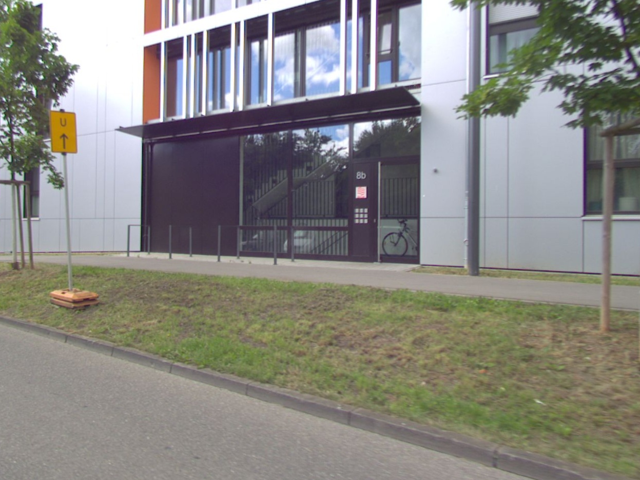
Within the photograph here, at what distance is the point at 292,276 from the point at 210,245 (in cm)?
645

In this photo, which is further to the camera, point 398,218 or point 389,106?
point 398,218

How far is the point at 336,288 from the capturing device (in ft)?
24.2

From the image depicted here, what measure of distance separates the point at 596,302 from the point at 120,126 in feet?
40.6

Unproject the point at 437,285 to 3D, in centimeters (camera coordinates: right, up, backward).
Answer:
(160, -61, -748)

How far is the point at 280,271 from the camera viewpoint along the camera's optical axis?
933 cm

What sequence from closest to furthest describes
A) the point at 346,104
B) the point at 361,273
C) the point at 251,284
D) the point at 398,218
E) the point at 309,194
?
the point at 251,284, the point at 361,273, the point at 346,104, the point at 398,218, the point at 309,194

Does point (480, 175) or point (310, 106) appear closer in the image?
point (480, 175)

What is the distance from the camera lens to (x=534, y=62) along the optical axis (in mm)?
5015

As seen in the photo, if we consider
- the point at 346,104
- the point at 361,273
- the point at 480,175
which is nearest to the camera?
the point at 361,273

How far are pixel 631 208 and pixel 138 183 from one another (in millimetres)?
12307

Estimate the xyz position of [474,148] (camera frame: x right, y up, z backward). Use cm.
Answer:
(311, 183, -1092)

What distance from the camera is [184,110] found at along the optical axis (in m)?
14.4

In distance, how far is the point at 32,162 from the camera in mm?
11519

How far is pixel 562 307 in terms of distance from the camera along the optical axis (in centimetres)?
614

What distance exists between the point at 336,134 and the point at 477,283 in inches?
352

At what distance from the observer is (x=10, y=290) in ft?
27.7

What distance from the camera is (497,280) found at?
8.33m

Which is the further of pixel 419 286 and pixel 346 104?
pixel 346 104

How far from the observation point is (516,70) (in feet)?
17.9

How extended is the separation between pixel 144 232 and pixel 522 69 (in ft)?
40.3

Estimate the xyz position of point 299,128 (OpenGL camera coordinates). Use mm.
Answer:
(-569, 2926, -13750)

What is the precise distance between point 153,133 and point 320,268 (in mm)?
8131
